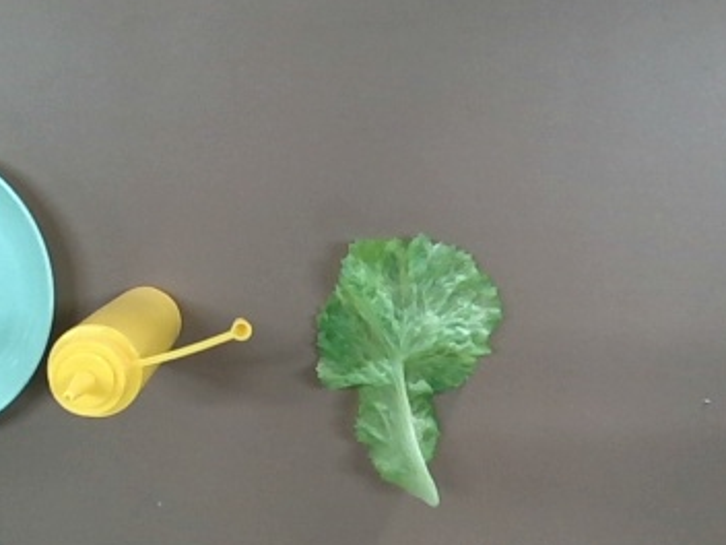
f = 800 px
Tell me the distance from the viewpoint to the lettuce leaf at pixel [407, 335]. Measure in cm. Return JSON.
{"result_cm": 52.1}
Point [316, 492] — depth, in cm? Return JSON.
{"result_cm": 55.1}
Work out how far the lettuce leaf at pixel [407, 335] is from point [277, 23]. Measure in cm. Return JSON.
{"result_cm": 21.7}
